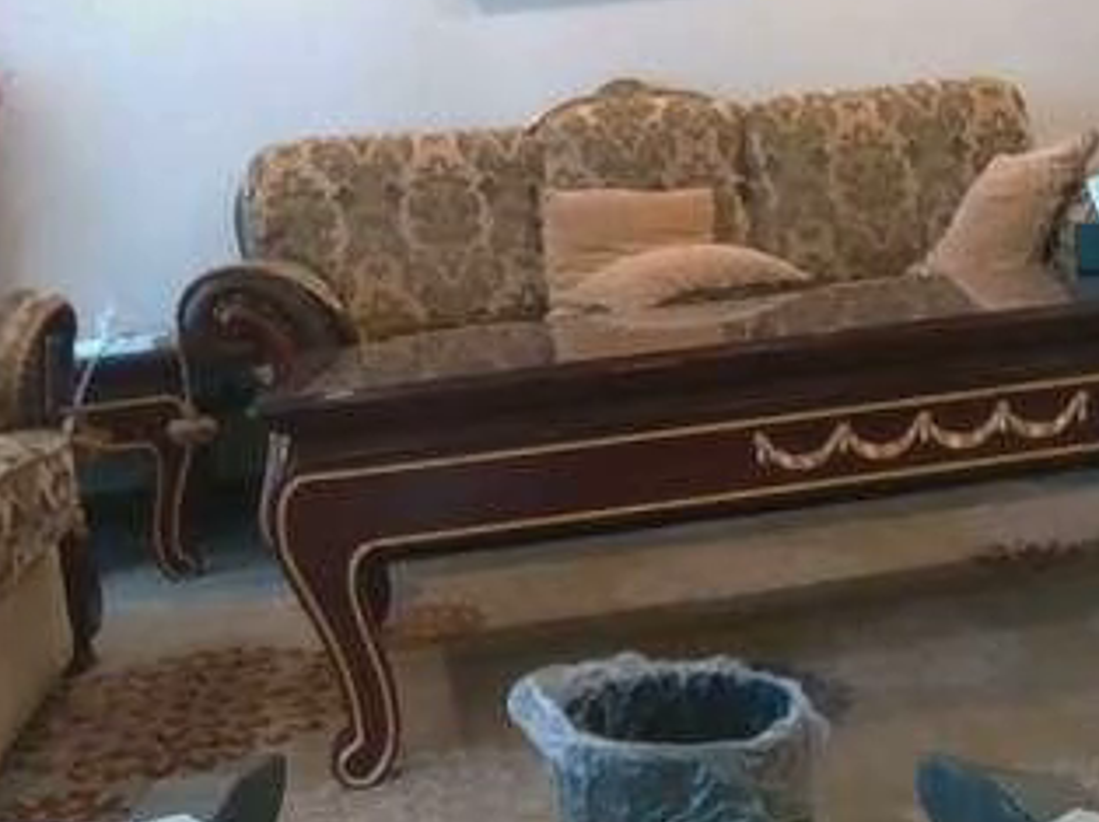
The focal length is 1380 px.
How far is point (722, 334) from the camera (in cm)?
183.4
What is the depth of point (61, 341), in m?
2.368
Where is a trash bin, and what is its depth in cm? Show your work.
Position in the image: (680, 760)
Endpoints: (554, 776), (810, 776)
Apparent span = 810 - 554 = 256 px
Actual span ≈ 20.6 cm
Distance from the camera = focal length * actual span / apparent span = 1380 * 20.6 / 256 = 111.0 cm
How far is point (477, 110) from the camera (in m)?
3.754
